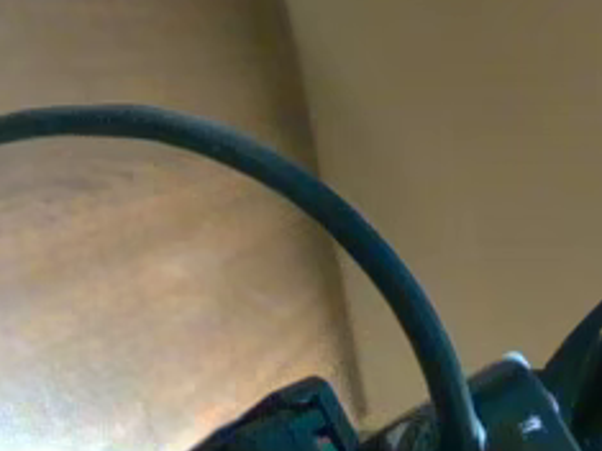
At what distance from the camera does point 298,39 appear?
Seen from the camera, point 298,39 lies at a depth of 40.7 inches.
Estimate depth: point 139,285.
The camera is separated from point 139,285 by 28.1 inches.
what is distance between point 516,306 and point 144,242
Measured point to point, point 516,306 and point 144,242 are 17.9 inches apart.
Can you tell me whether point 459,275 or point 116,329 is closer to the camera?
Comparing how far point 459,275 and point 116,329 are from the camera, the nearer is point 116,329.
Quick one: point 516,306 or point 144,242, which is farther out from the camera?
Comparing point 516,306 and point 144,242, the more distant object is point 516,306.
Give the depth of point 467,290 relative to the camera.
Point 467,290 appears at a camera distance of 38.9 inches.
